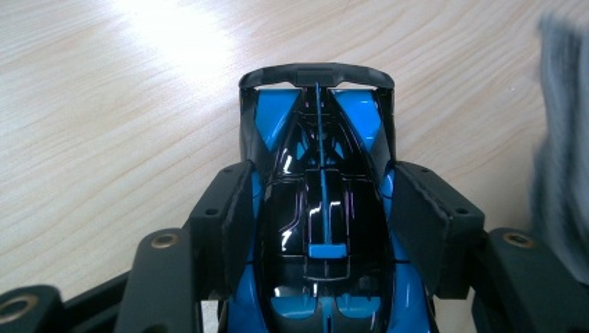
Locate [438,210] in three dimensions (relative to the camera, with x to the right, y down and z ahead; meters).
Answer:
(0.034, 0.010, 0.070)

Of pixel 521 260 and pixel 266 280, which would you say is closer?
pixel 521 260

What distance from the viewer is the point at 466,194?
0.466 ft

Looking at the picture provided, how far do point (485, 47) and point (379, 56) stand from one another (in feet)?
0.246

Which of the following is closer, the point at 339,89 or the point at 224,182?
the point at 224,182

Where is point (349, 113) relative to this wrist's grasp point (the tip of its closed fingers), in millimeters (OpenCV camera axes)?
(11, -28, 2)

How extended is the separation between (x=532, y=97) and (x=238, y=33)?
0.627ft

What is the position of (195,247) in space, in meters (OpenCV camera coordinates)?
(-0.023, 0.018, 0.068)

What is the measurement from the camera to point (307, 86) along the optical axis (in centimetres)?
12.2

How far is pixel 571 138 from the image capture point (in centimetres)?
16.2

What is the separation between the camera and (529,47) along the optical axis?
0.672 feet

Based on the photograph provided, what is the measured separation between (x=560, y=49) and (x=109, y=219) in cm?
29.3

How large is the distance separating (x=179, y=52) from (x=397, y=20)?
0.157 m

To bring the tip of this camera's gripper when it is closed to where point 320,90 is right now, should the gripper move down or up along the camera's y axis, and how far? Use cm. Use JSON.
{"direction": "up", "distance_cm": 3.7}

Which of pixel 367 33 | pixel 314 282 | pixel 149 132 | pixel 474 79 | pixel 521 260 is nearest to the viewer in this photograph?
pixel 521 260

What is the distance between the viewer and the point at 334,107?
0.113 m

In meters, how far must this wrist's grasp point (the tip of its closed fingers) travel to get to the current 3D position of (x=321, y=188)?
0.022

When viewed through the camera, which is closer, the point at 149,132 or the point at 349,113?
the point at 349,113

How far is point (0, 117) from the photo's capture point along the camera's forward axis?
0.165 meters

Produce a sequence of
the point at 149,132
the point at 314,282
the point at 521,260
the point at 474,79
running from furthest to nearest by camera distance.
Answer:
the point at 474,79 → the point at 149,132 → the point at 314,282 → the point at 521,260

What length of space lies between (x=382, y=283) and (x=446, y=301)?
37mm

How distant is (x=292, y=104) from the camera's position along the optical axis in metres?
0.117

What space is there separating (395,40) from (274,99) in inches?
5.15

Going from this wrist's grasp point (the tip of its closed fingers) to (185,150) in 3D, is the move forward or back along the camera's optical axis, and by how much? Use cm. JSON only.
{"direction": "forward", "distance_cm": 4.1}

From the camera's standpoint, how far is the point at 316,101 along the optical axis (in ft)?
0.376

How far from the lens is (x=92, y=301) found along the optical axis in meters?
0.061

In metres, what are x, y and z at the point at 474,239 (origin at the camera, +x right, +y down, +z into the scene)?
(0.040, 0.016, 0.066)
